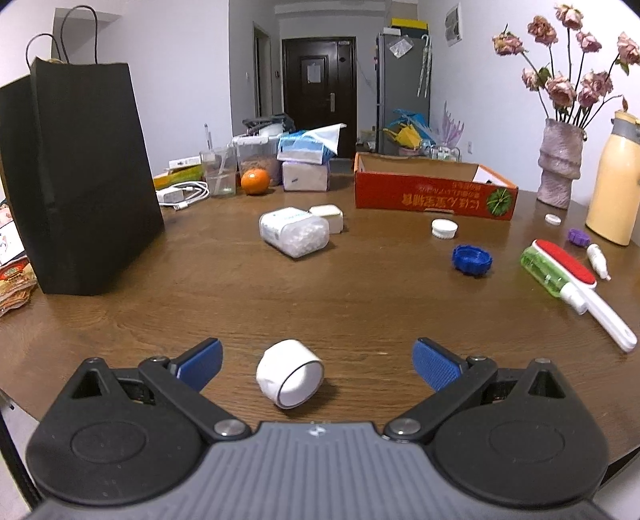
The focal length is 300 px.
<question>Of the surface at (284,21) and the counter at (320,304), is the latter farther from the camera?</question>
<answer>No.</answer>
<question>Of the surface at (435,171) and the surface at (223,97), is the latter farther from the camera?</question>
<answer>Yes.</answer>
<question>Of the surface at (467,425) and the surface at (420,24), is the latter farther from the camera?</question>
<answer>Yes.</answer>
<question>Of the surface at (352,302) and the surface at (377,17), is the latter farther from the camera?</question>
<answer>Yes.</answer>
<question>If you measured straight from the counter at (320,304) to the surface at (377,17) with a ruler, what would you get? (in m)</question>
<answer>5.10</answer>
